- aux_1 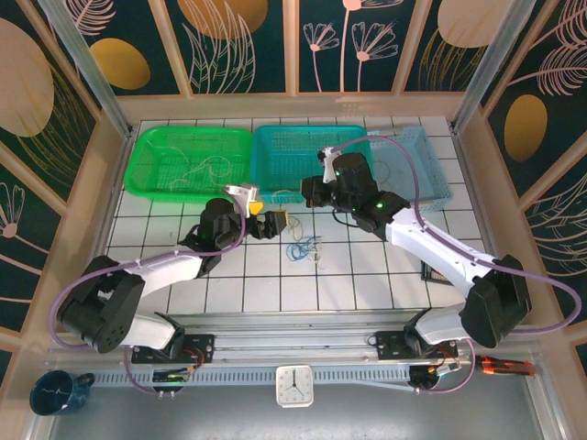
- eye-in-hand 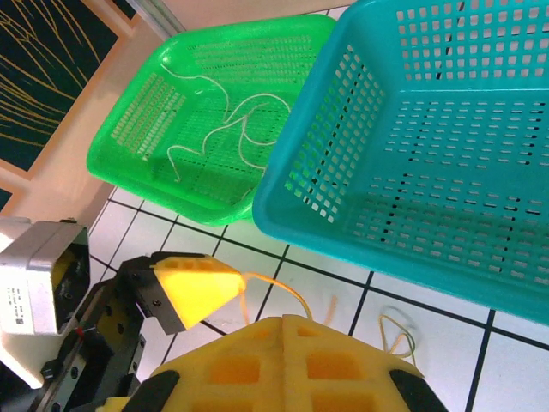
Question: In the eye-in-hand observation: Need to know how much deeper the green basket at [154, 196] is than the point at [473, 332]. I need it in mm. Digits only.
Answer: 119

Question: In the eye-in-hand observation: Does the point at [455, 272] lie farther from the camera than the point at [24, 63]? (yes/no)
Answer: No.

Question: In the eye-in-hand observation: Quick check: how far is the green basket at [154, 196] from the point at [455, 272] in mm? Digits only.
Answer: 307

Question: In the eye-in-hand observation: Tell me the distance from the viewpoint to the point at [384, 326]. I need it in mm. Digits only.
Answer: 295

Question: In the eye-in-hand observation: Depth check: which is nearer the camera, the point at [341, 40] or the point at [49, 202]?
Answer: point at [341, 40]

